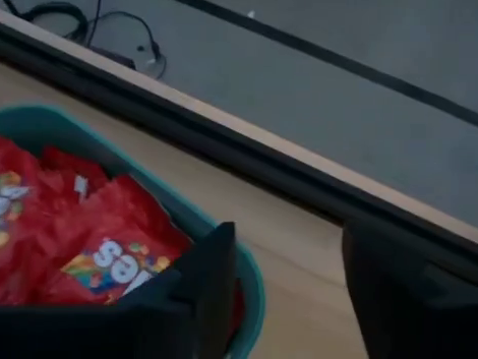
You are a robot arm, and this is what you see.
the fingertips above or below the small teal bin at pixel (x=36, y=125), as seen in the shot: Below.
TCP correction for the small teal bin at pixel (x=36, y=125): Left: 12cm and up: 2cm.
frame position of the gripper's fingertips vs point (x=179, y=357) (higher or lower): Higher.
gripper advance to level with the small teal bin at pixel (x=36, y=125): 6cm.
